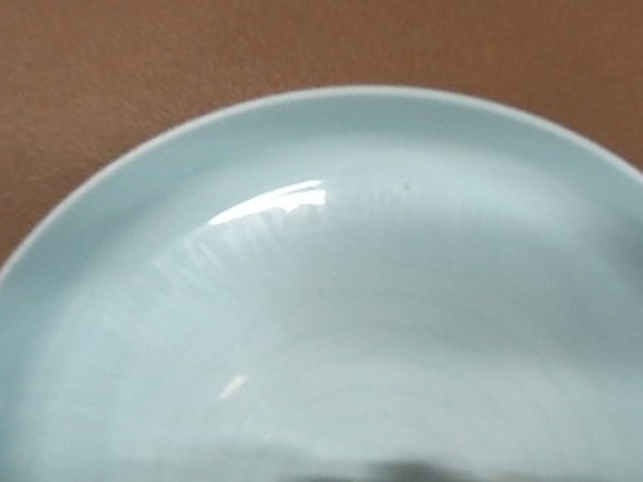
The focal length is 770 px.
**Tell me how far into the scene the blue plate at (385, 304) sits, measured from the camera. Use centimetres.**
16.2

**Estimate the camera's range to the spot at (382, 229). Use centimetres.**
16.0

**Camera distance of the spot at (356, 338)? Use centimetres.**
16.3

